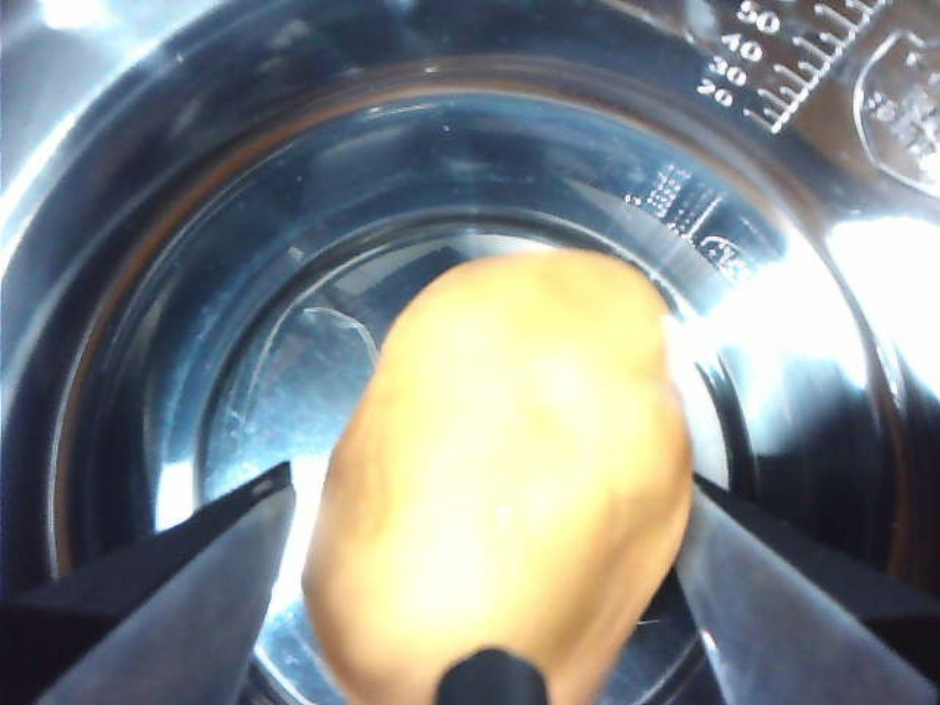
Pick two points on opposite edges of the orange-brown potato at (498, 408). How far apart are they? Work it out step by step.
Actual span ≈ 6.2 cm
Endpoints: (498, 256), (498, 646)
Apparent span = 646 - 256 = 390 px
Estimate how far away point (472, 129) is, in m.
0.147
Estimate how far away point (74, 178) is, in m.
0.124
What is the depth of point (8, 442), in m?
0.134
